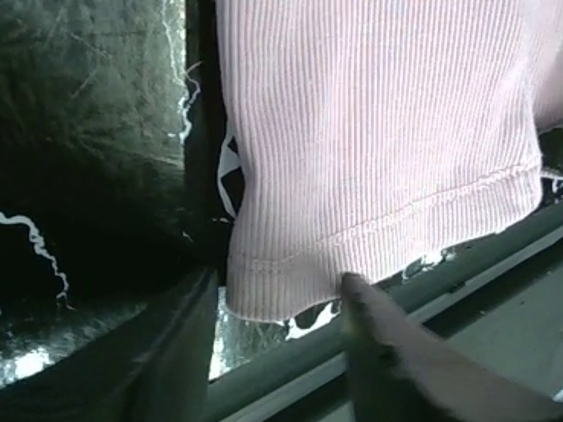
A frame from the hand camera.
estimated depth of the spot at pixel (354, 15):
14 cm
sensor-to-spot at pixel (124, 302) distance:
14 cm
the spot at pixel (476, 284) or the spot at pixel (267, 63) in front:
the spot at pixel (267, 63)
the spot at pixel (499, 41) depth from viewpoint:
17 cm
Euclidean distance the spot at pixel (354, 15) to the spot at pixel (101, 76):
6 cm
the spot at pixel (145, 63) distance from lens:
12 cm
